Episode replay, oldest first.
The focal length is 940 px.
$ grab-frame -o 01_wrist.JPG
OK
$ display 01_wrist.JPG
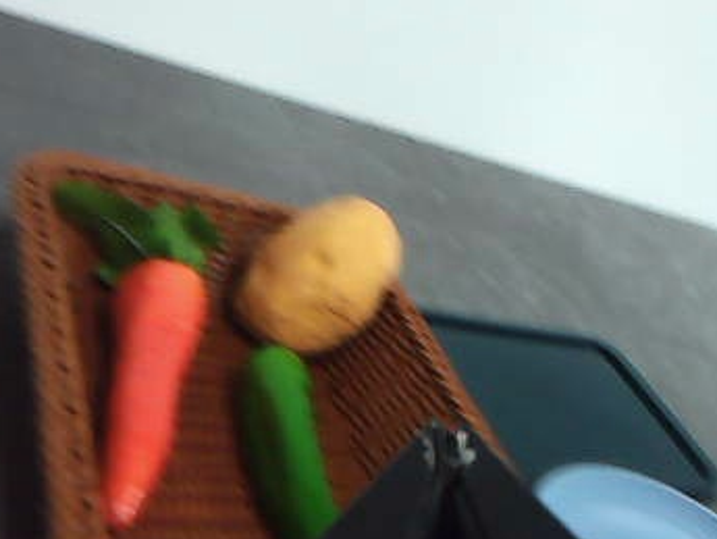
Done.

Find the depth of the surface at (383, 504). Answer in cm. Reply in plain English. The distance from the camera to the surface at (383, 504) is 10cm.
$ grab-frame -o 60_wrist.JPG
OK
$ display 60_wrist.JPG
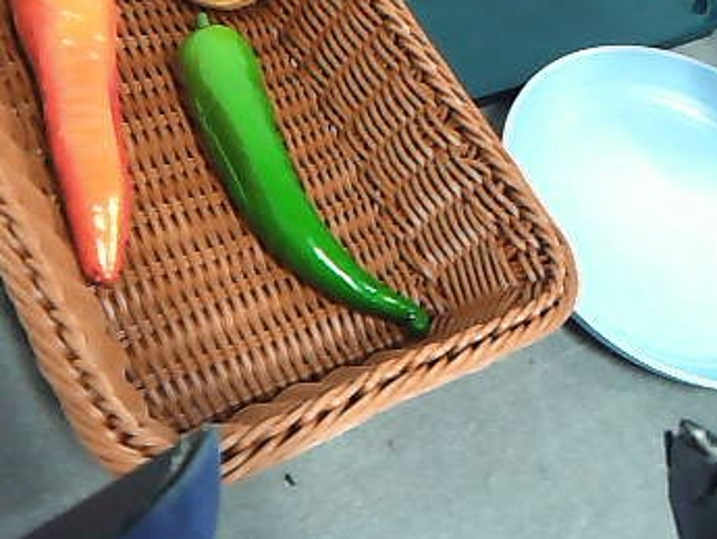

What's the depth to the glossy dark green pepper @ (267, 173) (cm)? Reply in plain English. The camera sees the glossy dark green pepper @ (267, 173) at a depth of 38cm.
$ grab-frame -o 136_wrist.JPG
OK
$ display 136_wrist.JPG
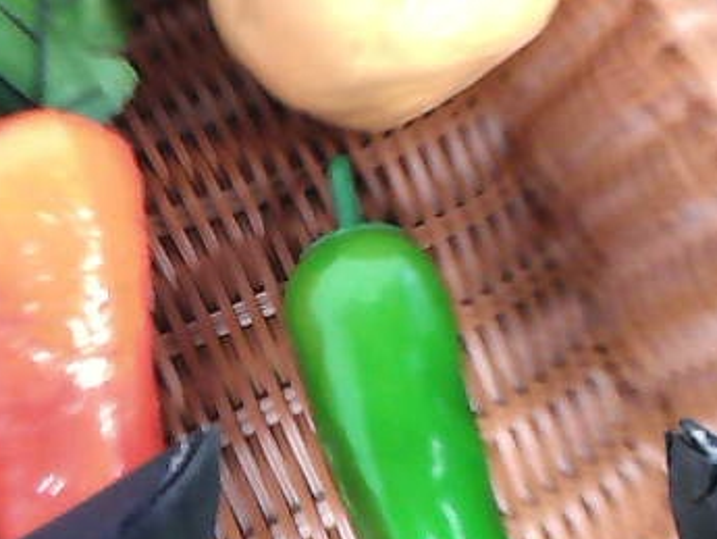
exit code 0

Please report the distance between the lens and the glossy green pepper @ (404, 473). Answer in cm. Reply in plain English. The depth of the glossy green pepper @ (404, 473) is 18cm.
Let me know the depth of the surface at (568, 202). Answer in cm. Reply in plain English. The distance between the lens and the surface at (568, 202) is 21cm.
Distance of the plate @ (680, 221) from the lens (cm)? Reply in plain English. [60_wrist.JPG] The z-distance from the camera to the plate @ (680, 221) is 48cm.
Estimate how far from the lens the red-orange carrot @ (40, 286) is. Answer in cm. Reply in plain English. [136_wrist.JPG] The camera sees the red-orange carrot @ (40, 286) at a depth of 18cm.
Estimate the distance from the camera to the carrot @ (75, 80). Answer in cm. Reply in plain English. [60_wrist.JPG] The carrot @ (75, 80) is at a depth of 37cm.
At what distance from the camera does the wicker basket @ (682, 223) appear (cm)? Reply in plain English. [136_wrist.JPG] The wicker basket @ (682, 223) is at a depth of 18cm.
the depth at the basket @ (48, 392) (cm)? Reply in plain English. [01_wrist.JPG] In camera coordinates, the basket @ (48, 392) has a depth of 33cm.
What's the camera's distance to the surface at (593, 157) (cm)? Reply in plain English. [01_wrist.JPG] The distance between the lens and the surface at (593, 157) is 107cm.
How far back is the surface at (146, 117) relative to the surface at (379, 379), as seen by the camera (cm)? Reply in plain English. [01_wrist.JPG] The surface at (146, 117) is farther from the camera than the surface at (379, 379) by 23cm.
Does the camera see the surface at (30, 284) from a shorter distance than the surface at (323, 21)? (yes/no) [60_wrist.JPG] Yes.
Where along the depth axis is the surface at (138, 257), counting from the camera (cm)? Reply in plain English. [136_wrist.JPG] The z-distance from the camera to the surface at (138, 257) is 19cm.
